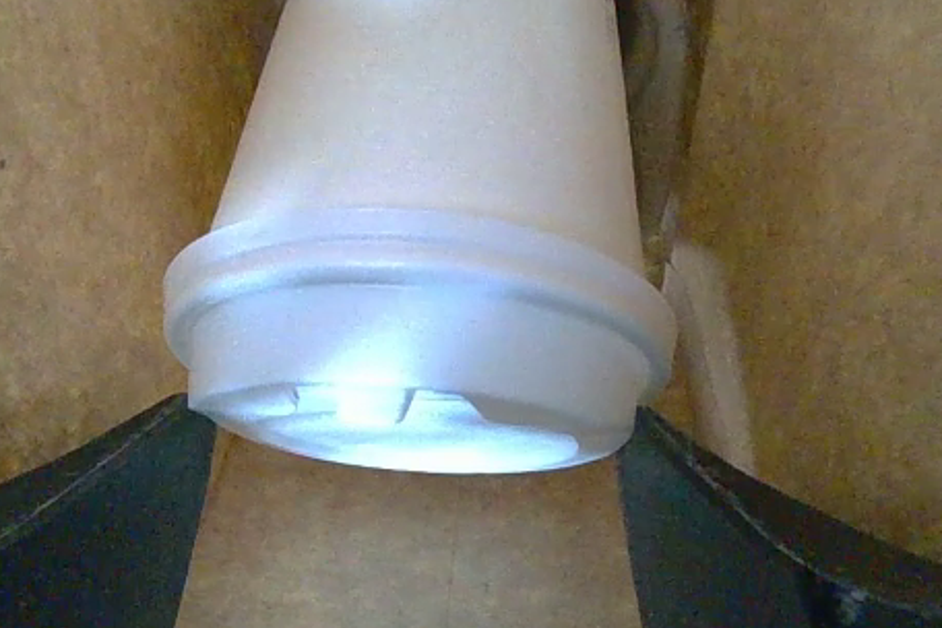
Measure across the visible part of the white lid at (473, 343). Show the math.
Actual size: about 7.8 cm
Edge pixels: (166, 331), (669, 351)
Size in pixels = sqrt((669 - 166)^2 + (351 - 331)^2) = 503 px
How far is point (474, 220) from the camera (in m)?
0.10
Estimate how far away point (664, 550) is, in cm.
11.5
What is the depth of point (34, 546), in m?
0.09
